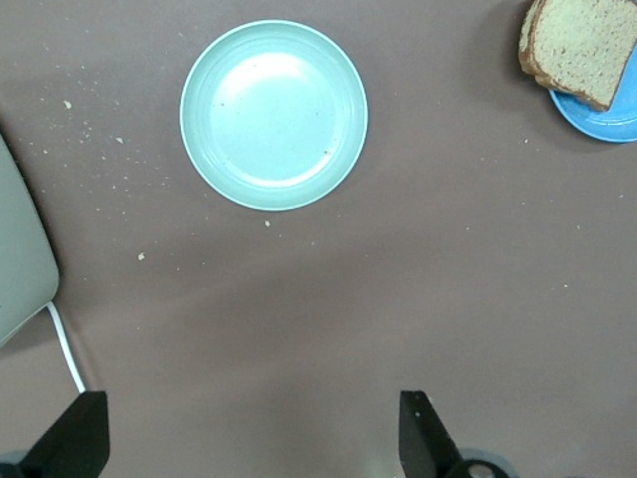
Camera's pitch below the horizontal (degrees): 73°
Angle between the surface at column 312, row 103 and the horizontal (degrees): 4°
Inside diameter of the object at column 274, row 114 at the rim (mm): 186 mm
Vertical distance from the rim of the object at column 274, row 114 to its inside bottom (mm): 17 mm
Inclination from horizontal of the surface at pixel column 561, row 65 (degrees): 16°
